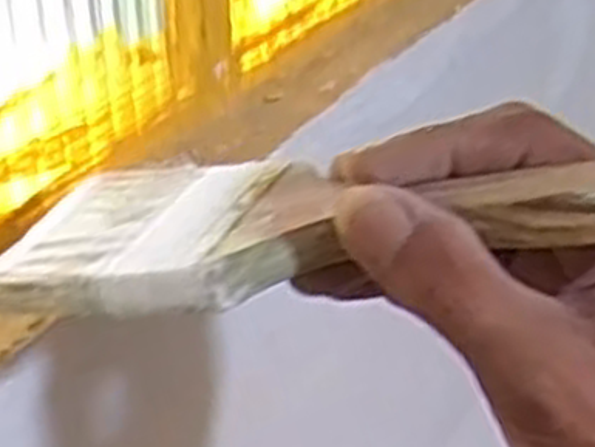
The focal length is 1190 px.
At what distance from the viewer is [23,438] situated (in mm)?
365

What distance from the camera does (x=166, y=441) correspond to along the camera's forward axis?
1.448 feet

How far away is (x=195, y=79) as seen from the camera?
1.476ft

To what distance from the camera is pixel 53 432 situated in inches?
15.08

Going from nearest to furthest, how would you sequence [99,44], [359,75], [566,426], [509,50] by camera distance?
[566,426] < [99,44] < [359,75] < [509,50]

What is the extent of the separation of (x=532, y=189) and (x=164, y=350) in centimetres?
17.8

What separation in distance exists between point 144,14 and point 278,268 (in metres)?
0.154

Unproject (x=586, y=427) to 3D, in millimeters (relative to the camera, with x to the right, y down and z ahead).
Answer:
(67, 47, 277)

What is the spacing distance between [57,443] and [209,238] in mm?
120

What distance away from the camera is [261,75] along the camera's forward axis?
0.490 meters

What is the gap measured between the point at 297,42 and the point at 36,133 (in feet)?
0.510

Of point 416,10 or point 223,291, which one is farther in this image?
point 416,10

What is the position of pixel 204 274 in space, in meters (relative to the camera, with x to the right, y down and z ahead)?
(-0.022, 0.012, 0.289)

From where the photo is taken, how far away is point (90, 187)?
1.193ft

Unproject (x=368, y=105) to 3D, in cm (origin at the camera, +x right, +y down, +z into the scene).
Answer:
(3.0, -5.0, 50.2)

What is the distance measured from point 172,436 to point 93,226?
0.135m

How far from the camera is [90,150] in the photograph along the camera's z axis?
407mm

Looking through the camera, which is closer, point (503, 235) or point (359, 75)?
point (503, 235)

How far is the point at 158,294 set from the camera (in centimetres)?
29.6

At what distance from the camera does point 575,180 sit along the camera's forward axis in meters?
0.279

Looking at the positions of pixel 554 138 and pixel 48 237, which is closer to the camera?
pixel 554 138

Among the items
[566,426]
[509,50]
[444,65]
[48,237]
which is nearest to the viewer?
[566,426]
